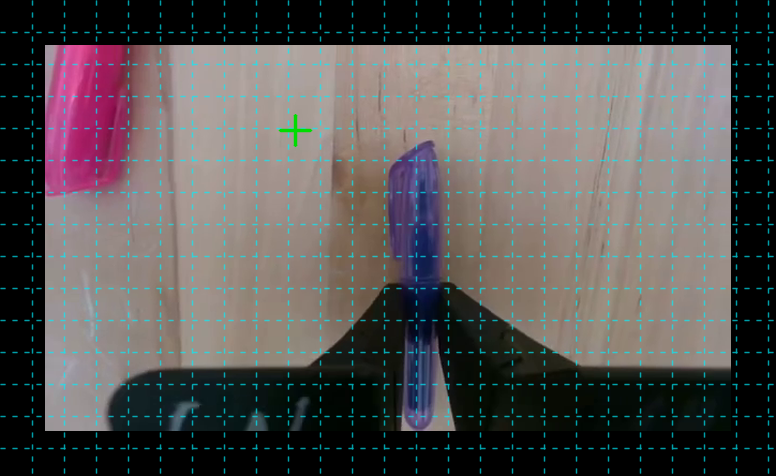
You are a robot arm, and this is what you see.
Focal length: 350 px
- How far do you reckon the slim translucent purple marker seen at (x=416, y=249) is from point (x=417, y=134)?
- They're about 3.0 cm apart.
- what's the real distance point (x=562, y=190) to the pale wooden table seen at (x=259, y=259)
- approx 8.6 cm
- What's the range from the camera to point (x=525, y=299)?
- Around 10.1 cm.
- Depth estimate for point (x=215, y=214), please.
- The camera is 9.5 cm from point (x=215, y=214).
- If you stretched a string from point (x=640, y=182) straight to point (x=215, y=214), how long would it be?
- About 11.8 cm, straight-line.
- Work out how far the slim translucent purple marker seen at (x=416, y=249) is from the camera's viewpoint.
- Depth: 9.1 cm.
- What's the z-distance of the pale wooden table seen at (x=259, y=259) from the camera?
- It's 9.7 cm away.
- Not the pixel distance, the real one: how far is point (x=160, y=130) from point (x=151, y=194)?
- Somewhere around 1.7 cm.
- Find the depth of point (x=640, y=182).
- Looks like 9.6 cm.
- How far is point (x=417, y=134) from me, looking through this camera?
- Looks like 9.2 cm.
